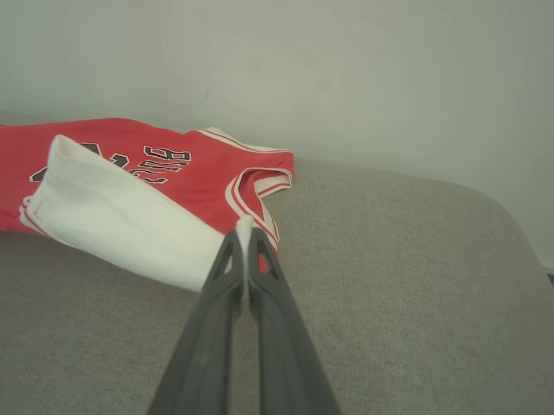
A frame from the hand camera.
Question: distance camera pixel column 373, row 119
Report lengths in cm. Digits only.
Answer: 51.3

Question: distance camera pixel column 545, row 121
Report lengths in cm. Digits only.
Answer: 46.6

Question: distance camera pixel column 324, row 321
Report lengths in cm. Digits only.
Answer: 23.1

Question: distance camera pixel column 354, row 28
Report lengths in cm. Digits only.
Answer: 43.1

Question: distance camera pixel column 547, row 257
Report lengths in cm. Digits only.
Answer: 63.7

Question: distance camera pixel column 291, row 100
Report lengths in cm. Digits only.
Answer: 51.4

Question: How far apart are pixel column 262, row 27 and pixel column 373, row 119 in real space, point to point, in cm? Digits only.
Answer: 23.7

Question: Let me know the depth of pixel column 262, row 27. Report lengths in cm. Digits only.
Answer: 44.7

